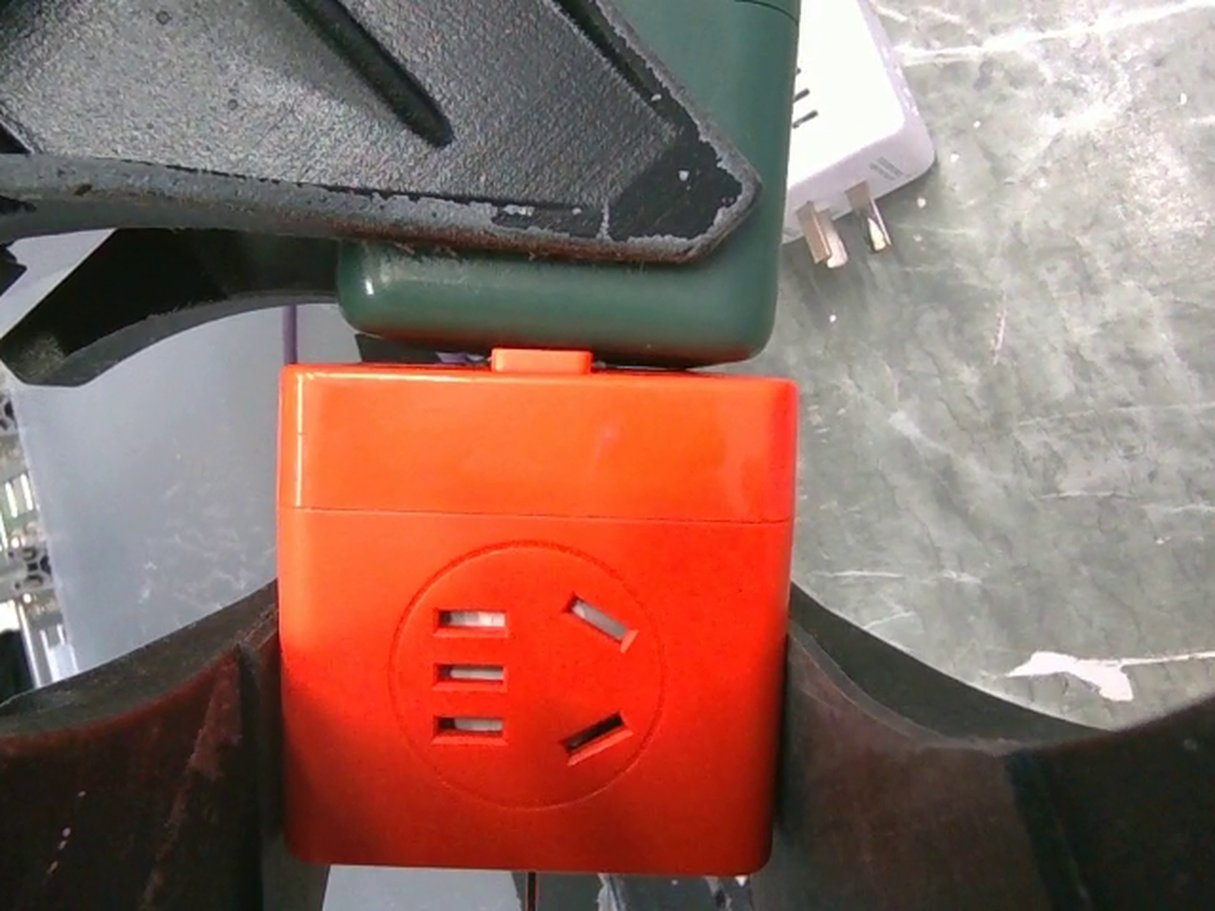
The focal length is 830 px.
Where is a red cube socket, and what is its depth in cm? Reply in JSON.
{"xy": [538, 503], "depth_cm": 9.0}
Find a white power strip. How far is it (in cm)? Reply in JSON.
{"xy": [862, 143], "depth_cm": 21.2}
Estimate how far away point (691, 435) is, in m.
0.090
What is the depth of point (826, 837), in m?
0.077
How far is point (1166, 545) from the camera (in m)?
0.231
